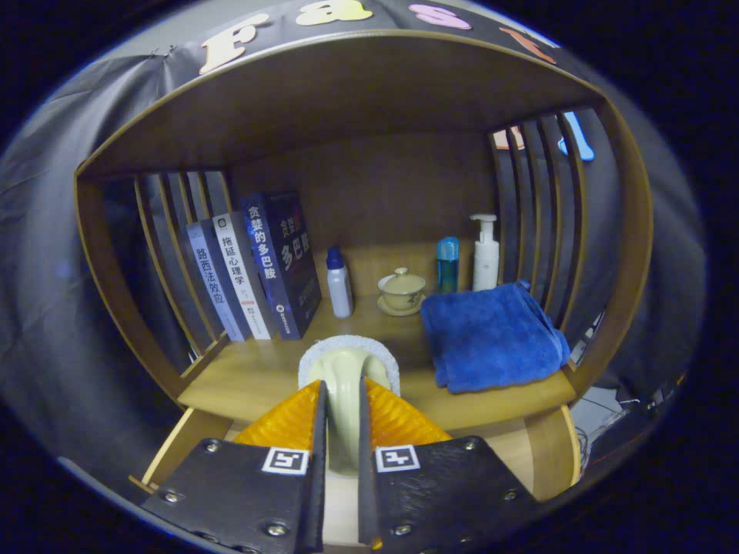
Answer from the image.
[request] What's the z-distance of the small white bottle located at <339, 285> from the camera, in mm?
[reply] 418 mm or so.
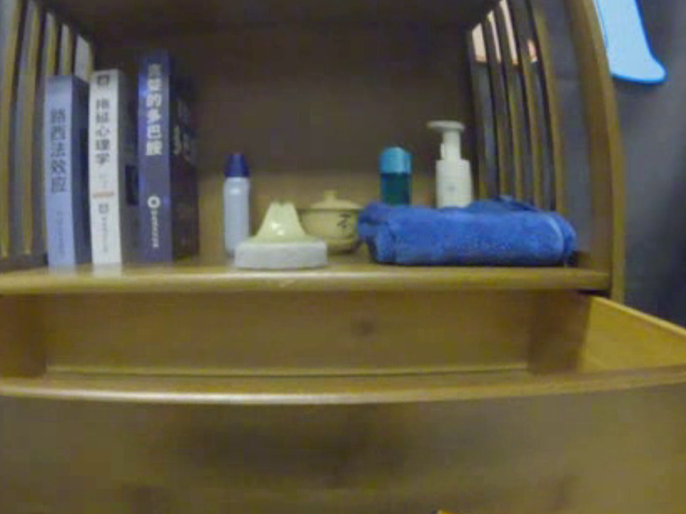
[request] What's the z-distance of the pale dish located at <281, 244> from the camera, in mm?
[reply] 419 mm or so.
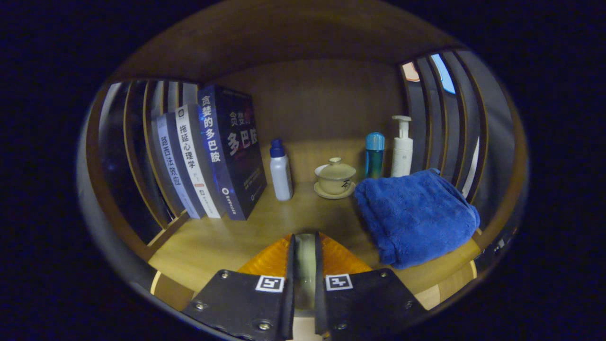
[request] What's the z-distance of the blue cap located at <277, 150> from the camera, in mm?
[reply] 273 mm or so.
